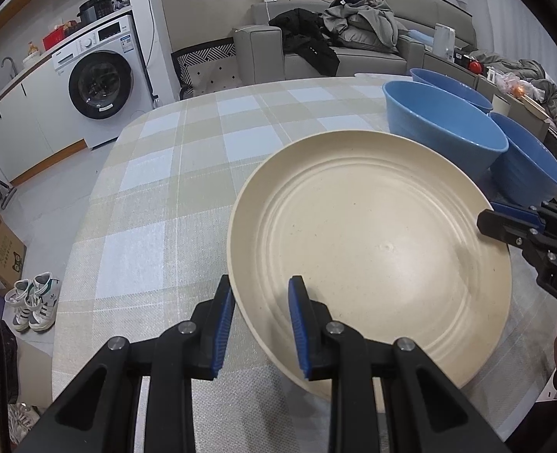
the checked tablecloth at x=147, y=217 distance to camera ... 27.3 centimeters
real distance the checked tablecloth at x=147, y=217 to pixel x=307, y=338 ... 27.0 centimeters
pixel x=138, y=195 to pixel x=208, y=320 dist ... 29.6 centimeters
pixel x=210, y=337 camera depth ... 7.5 centimeters
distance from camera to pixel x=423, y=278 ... 17.1 centimeters
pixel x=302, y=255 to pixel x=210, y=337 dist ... 11.4 centimeters
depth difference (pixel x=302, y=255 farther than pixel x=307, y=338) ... 10.2 centimeters
